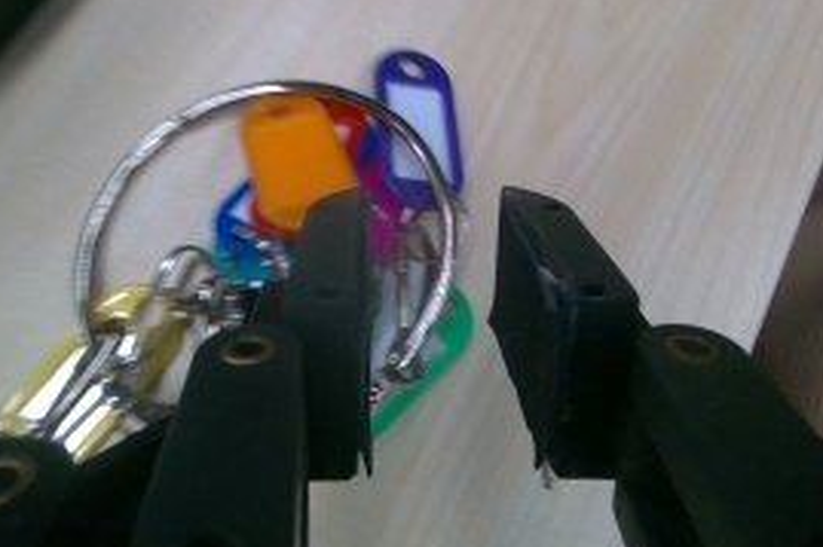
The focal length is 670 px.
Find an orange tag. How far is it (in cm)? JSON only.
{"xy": [301, 163], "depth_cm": 14.8}
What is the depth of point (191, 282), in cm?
15.7
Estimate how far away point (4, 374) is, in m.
0.15
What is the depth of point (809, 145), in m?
0.18
